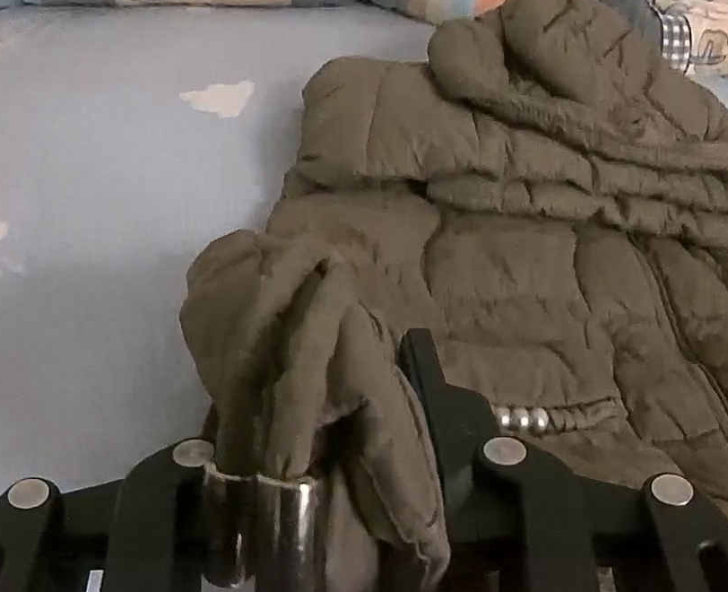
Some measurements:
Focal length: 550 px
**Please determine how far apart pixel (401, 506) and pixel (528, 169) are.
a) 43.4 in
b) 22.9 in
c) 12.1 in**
c)

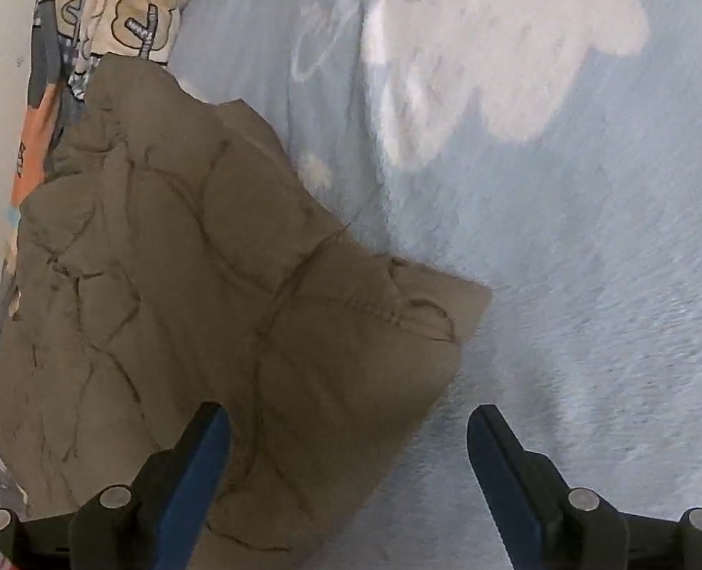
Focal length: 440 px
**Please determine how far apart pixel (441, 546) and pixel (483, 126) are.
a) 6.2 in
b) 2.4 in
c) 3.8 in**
a)

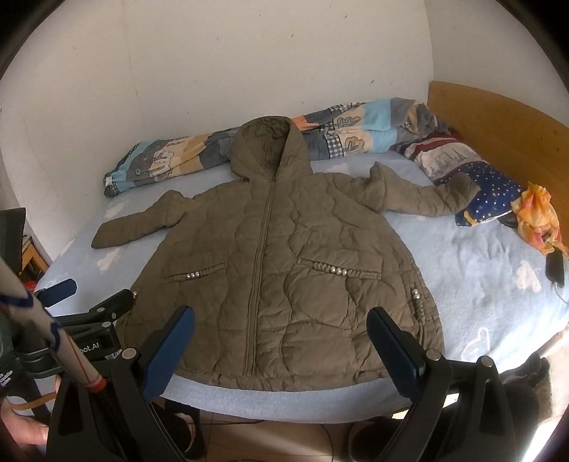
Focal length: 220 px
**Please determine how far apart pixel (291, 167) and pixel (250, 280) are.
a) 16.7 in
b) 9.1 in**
a)

